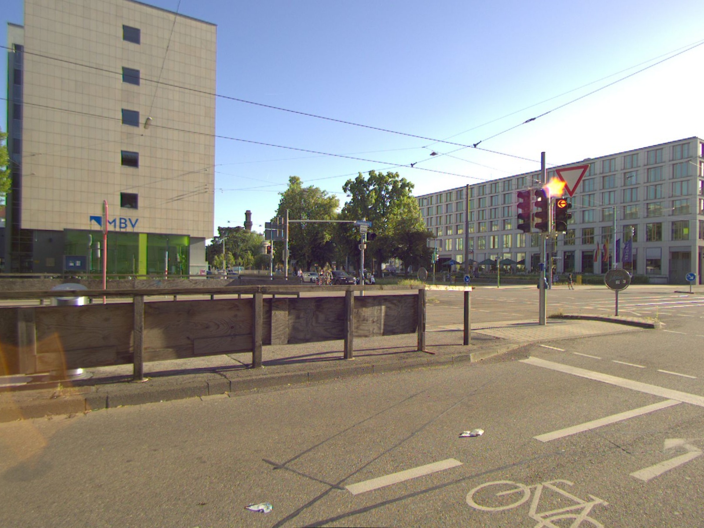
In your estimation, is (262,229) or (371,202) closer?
(262,229)

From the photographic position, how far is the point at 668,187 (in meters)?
73.6

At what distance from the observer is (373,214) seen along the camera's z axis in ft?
216

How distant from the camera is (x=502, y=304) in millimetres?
17533

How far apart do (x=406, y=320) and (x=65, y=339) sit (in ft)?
15.5

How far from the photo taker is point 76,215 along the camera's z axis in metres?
33.6

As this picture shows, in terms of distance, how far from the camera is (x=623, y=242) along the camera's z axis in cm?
7305

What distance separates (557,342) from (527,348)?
1.03m

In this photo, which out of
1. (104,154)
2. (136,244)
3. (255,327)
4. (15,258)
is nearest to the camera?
(255,327)

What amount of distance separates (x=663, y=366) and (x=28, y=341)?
8.57m

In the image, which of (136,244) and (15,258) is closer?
(136,244)

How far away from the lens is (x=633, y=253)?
77.8m

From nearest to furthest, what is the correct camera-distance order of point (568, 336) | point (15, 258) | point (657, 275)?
point (568, 336) → point (15, 258) → point (657, 275)

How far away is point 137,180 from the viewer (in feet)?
118

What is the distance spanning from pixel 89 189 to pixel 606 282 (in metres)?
35.8

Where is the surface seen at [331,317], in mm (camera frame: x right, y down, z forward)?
(-300, 764, 6399)

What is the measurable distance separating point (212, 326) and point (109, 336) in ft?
3.74

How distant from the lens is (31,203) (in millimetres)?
32141

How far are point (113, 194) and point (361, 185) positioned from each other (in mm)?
36937

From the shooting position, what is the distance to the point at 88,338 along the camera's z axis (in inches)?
187

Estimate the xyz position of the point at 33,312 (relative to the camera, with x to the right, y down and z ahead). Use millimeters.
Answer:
(-3353, 485, 4504)

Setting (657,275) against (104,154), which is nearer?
(104,154)

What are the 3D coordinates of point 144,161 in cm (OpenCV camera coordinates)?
(-1740, -826, 3615)
